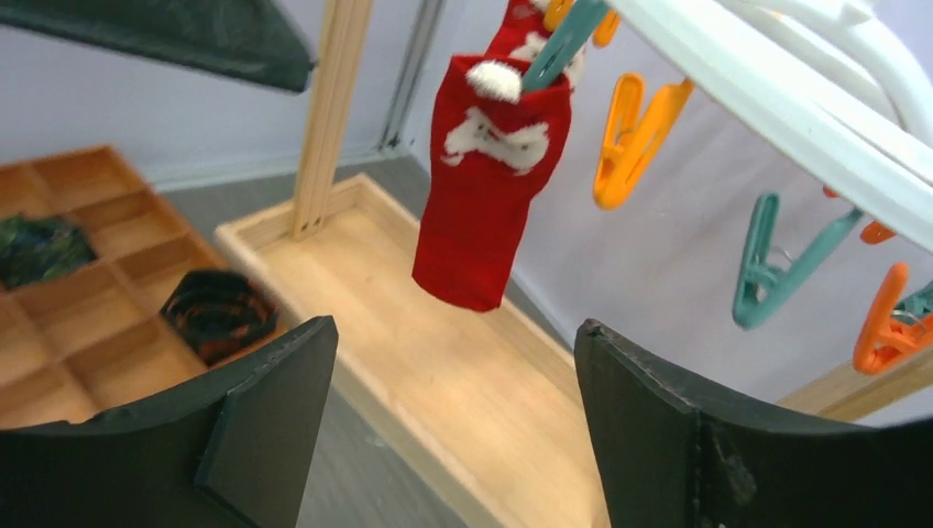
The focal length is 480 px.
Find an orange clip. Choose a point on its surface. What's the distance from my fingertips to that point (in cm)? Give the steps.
Where the fingertips would meet: at (451, 327), depth ≈ 14.9 cm
Orange clip: at (633, 138), depth ≈ 19.6 cm
Forward = object depth - fingertip depth = 19.6 - 14.9 = 4.7 cm
Right of the fingertips ≈ 7.4 cm
Down from the fingertips ≈ -7.3 cm
Distance = sqrt(forward^2 + right^2 + down^2) = sqrt(4.7^2 + 7.4^2 + (-7.3)^2) = 11.4 cm
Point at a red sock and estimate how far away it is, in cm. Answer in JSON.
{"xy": [487, 182], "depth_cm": 30.4}
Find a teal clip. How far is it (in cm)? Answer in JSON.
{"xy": [568, 39], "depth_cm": 23.3}
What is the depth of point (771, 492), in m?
0.057
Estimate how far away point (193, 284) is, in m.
0.468
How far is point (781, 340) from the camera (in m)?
0.521
